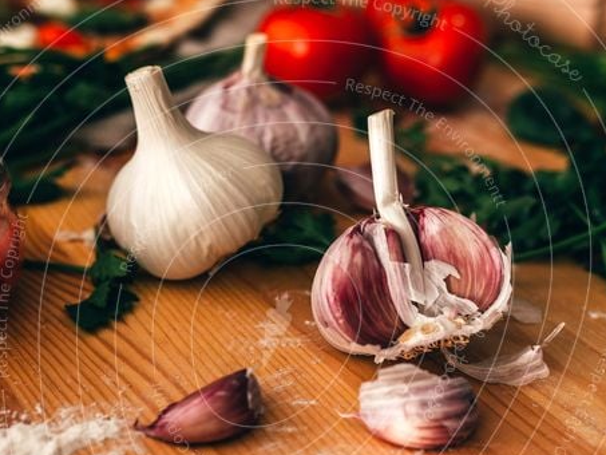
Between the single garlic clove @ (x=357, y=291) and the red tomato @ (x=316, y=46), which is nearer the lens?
The single garlic clove is the nearer one.
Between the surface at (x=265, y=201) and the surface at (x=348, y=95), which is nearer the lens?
The surface at (x=265, y=201) is the nearer one.
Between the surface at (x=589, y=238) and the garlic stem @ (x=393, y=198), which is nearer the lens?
The garlic stem @ (x=393, y=198) is the nearer one.
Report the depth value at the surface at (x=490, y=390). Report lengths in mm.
Around 432 millimeters.
